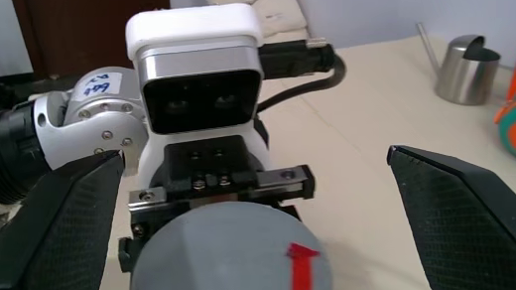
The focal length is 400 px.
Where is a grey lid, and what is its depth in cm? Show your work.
Pixel: (210, 289)
Endpoints: (132, 284), (330, 284)
Span in the image = 330 - 132 = 198 px
Real span ≈ 4.4 cm
Depth = focal length * real span / span in the image = 400 * 4.4 / 198 = 8.9 cm
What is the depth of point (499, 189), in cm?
7.1
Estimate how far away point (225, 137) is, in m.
0.16
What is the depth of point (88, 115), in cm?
20.4
